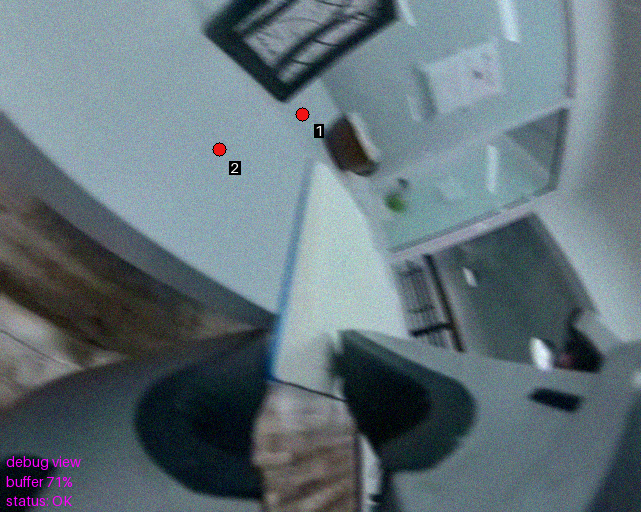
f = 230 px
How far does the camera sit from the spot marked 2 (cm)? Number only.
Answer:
9.6
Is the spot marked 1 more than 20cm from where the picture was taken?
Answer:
yes
